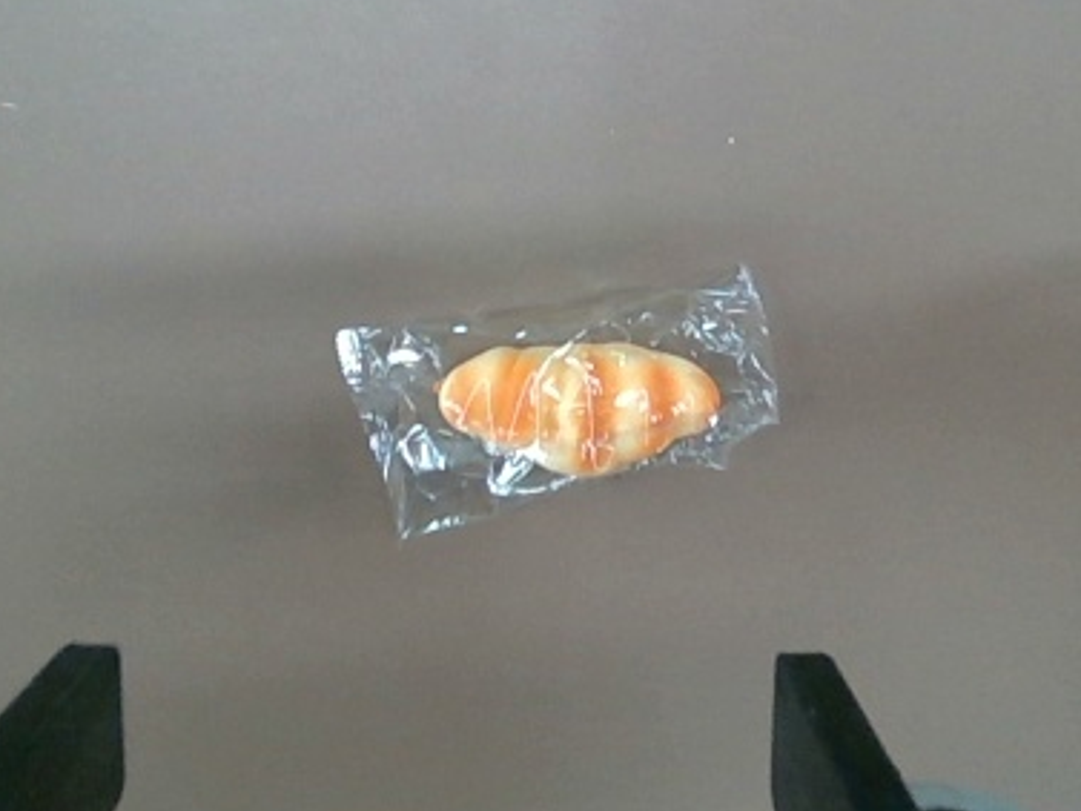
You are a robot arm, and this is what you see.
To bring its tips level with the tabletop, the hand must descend 37.0 centimetres.
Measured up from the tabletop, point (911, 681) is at 0.0 centimetres.
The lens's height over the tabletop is 52.0 centimetres.
